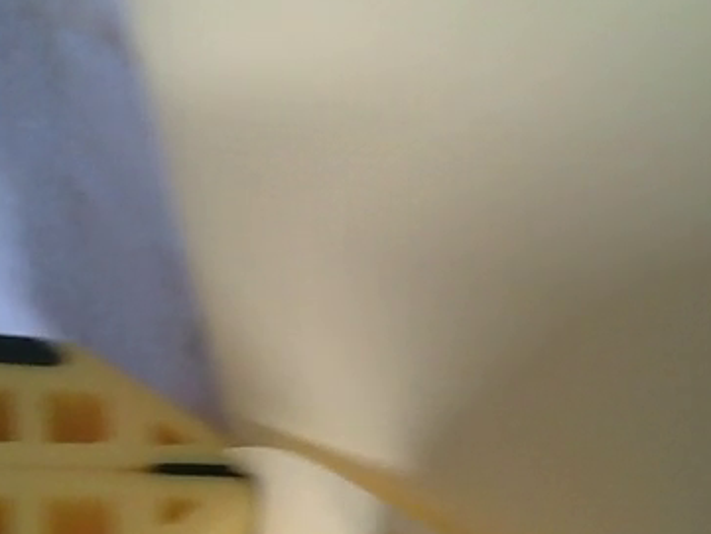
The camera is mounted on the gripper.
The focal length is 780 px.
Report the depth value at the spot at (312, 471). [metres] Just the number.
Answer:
0.115
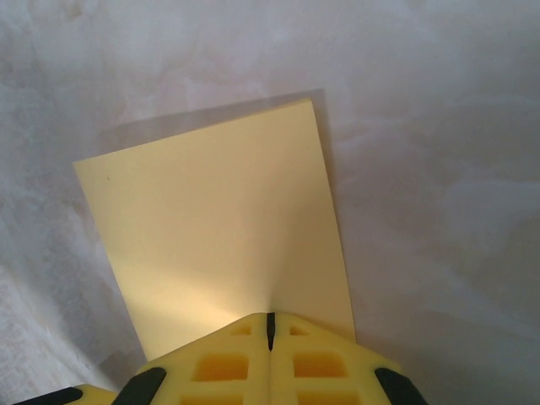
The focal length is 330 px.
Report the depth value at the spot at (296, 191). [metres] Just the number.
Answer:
0.078
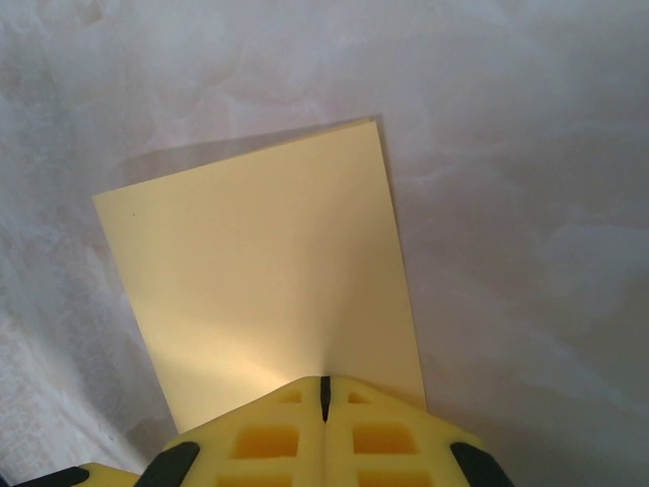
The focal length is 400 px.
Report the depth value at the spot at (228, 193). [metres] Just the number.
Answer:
0.095
